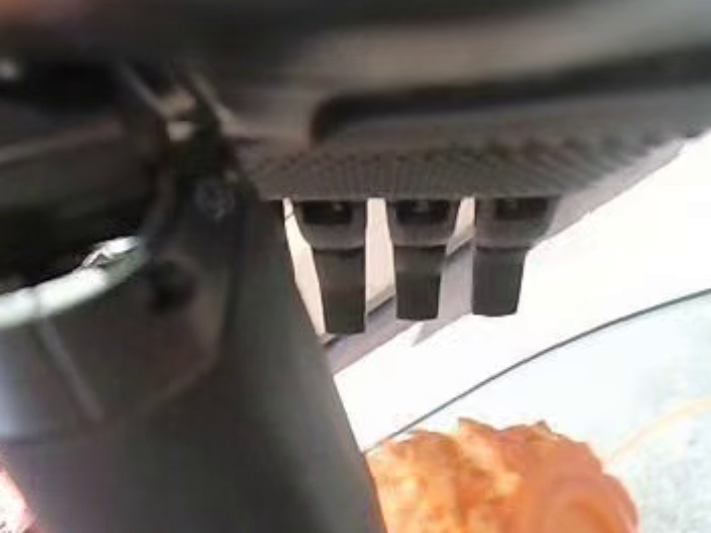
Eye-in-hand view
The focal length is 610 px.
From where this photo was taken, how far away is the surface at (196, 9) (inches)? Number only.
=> 1.9
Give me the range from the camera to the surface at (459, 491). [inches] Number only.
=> 5.6
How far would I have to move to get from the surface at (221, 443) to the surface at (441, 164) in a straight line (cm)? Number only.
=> 3.8
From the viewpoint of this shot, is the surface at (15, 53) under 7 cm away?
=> Yes.
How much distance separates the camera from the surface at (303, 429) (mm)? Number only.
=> 70
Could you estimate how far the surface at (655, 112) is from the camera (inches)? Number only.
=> 2.3
